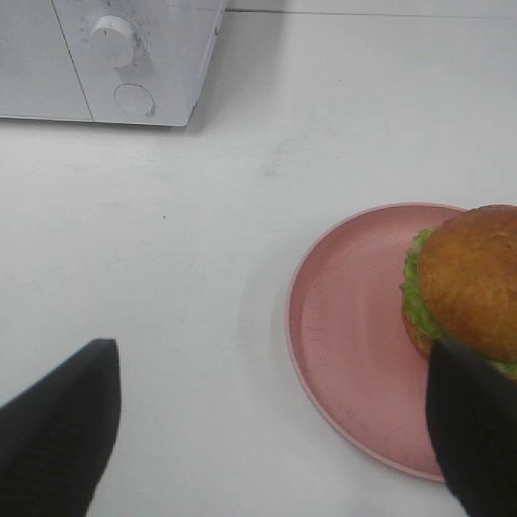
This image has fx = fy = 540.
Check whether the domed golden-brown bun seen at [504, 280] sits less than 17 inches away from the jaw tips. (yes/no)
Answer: Yes
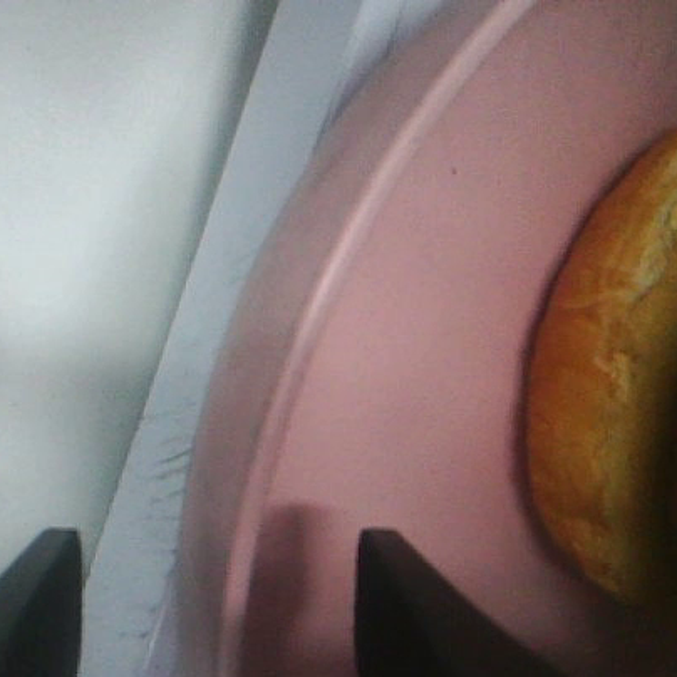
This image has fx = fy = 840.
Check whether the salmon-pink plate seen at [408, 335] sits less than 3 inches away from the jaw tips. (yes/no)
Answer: Yes
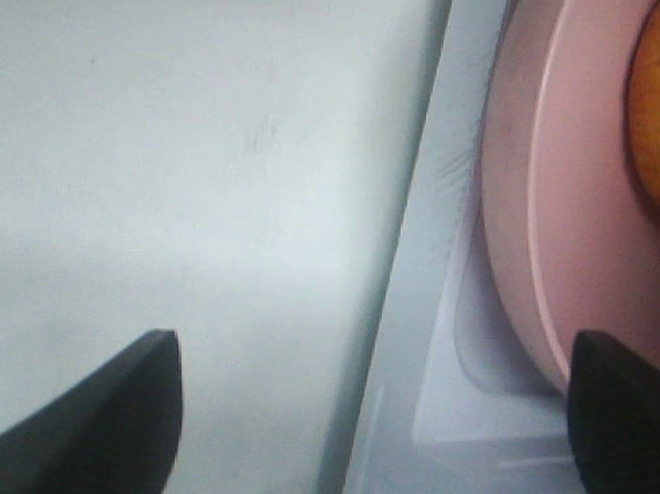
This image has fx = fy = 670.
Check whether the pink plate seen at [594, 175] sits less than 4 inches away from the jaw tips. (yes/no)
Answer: No
